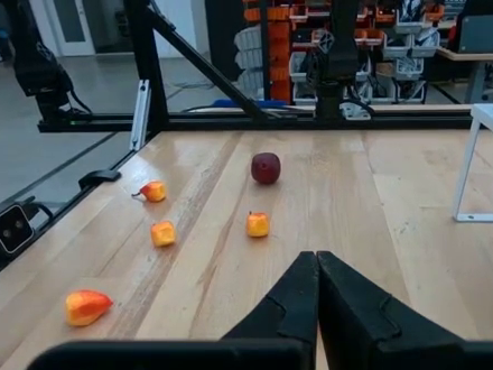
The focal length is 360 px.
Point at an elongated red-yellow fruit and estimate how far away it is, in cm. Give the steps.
Pixel: (89, 303)
Endpoints: (89, 290), (89, 324)
Apparent size = 324 − 290 = 34 px
Actual size ≈ 2.9 cm
Distance from the camera = focal length × actual size ÷ apparent size = 360 × 2.9 ÷ 34 = 30.7 cm
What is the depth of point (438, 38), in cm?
211.6
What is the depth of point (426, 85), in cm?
233.3
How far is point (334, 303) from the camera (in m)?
0.079
